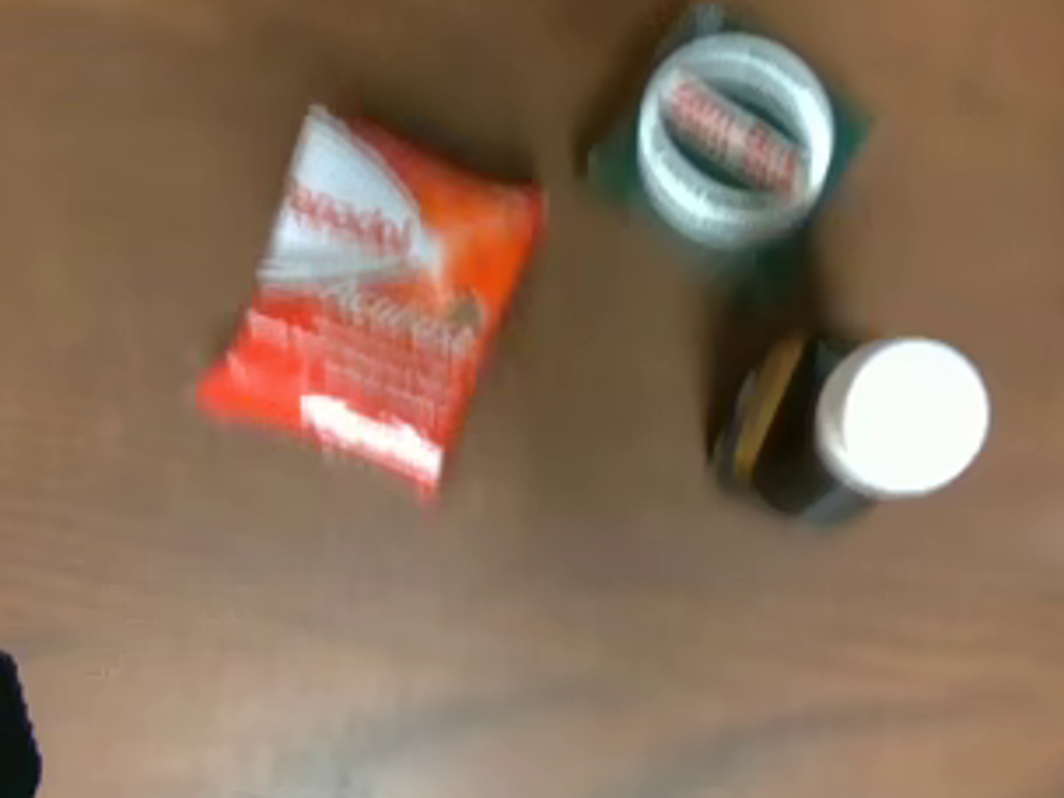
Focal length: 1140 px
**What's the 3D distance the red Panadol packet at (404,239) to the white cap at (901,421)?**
0.137 metres

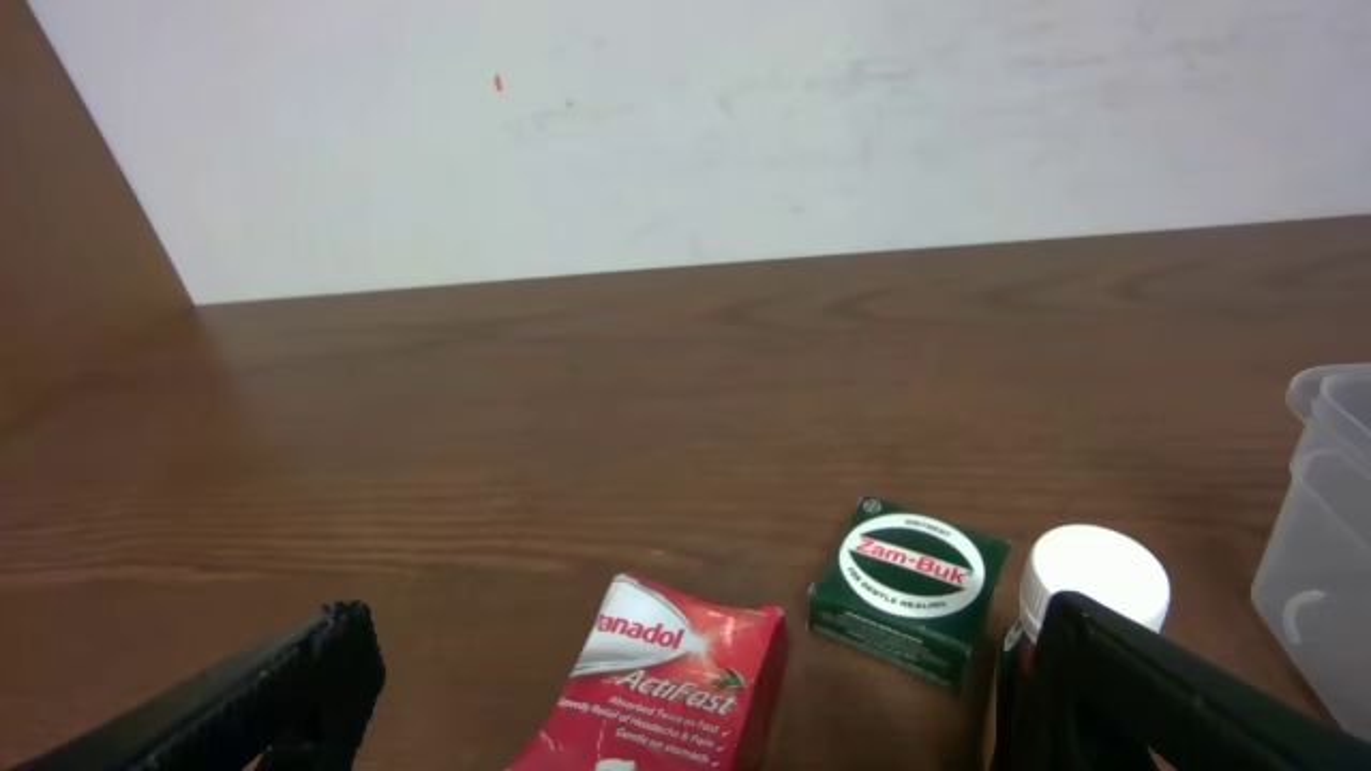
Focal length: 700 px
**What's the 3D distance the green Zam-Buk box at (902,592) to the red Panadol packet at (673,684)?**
0.096 metres

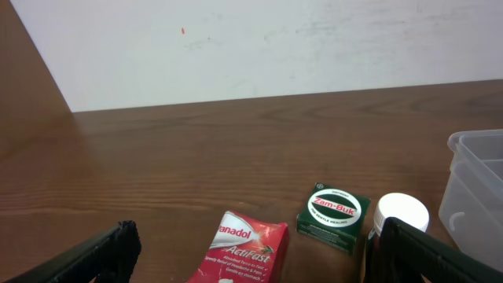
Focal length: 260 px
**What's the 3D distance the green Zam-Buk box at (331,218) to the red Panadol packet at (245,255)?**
0.098 metres

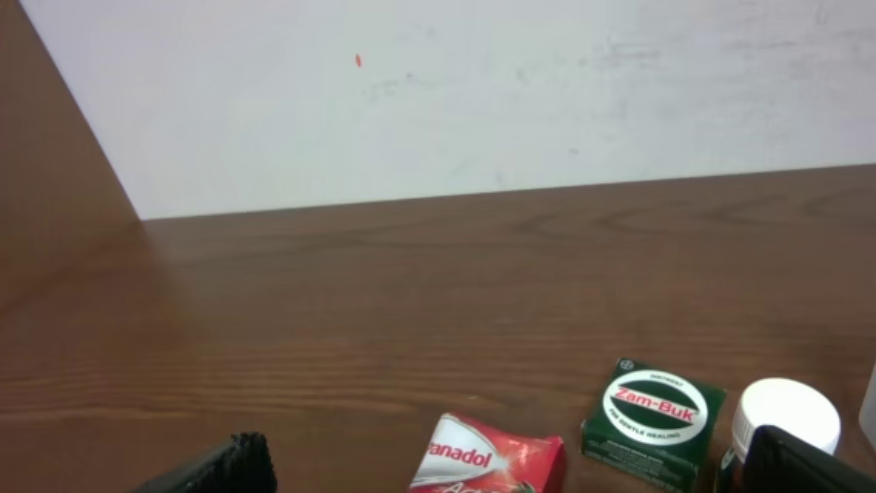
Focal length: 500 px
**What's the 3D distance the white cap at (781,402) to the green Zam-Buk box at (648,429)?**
0.106 metres

